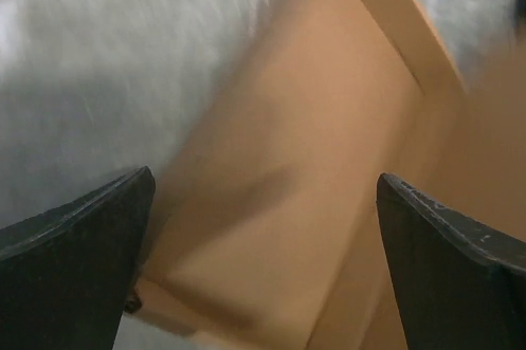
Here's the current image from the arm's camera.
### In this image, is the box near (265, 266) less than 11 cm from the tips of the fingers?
Yep.

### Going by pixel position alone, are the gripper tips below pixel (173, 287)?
Nope.

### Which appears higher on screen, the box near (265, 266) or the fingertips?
The fingertips.

